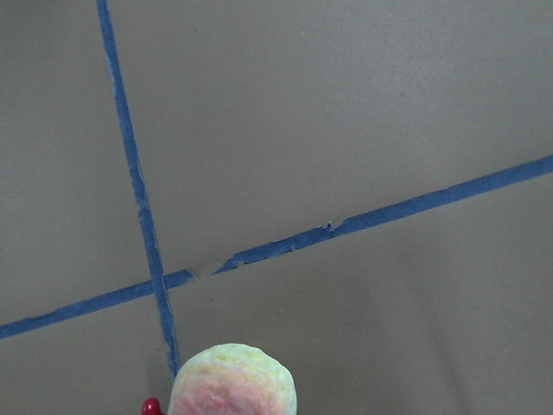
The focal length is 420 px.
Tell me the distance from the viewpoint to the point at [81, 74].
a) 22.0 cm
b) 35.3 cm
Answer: b) 35.3 cm
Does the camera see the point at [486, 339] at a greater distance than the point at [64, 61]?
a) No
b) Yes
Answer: a) No
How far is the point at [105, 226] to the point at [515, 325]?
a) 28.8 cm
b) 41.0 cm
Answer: a) 28.8 cm
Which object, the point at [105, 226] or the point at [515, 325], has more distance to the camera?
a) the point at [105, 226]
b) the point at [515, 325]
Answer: a) the point at [105, 226]
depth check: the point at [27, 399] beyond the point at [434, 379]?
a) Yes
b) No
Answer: a) Yes
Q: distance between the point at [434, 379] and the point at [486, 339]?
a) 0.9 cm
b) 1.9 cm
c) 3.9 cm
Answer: c) 3.9 cm
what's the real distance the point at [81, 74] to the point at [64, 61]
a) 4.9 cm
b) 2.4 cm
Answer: b) 2.4 cm
